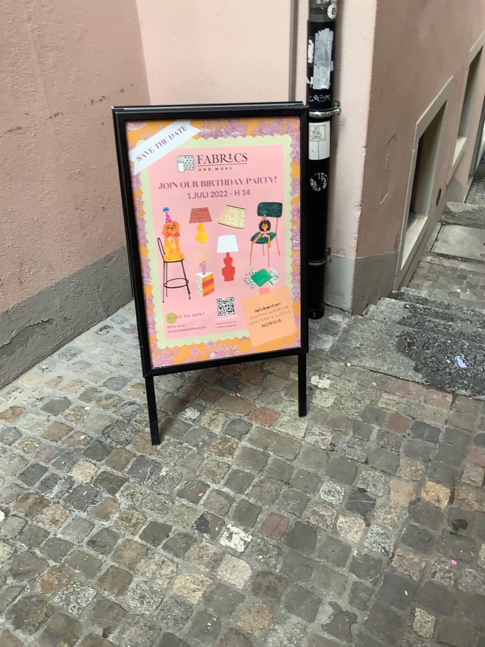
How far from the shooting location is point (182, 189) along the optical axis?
70.3 inches

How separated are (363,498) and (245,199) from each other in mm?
1085

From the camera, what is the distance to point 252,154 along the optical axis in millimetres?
1810

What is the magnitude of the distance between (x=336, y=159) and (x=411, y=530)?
1.51 m

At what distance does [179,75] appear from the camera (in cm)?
242

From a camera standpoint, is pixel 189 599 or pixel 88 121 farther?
pixel 88 121

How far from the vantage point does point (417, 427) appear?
6.90ft

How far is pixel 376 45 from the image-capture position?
2.12 meters

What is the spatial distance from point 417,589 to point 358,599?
0.17m

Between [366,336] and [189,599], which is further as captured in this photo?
[366,336]

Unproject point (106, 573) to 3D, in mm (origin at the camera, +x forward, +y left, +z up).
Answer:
(1548, 390, -740)

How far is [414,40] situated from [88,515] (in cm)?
273

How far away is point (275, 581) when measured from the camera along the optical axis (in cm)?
154

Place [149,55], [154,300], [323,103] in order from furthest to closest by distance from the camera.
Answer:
[149,55], [323,103], [154,300]

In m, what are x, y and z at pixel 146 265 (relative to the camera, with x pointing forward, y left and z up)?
(1.81, 0.32, 0.17)

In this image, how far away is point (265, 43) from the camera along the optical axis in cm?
220

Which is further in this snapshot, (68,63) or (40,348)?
(40,348)

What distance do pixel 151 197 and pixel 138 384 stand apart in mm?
865

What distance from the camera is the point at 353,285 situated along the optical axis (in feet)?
9.23

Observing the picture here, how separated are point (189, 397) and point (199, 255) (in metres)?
0.66

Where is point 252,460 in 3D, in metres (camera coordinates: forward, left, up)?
(1.94, -0.04, -0.52)

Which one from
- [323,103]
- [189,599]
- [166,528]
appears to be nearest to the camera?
[189,599]

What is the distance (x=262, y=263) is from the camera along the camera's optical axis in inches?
75.7
